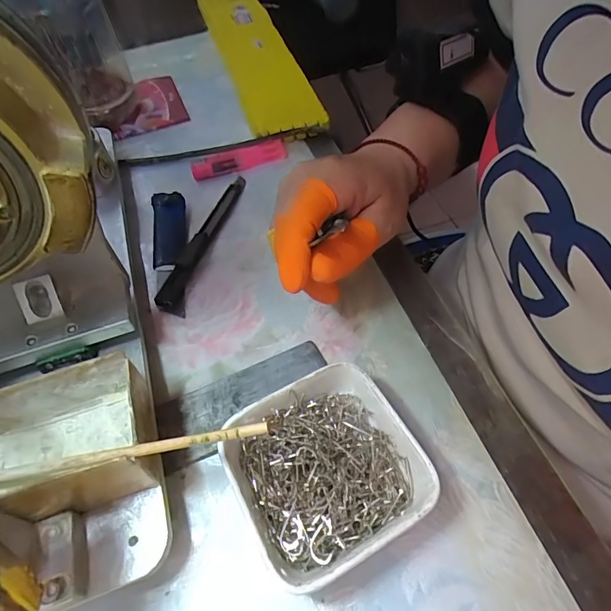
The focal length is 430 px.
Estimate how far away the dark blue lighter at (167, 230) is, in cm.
31.5
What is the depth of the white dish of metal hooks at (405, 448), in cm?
20.4
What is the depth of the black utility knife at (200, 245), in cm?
31.3
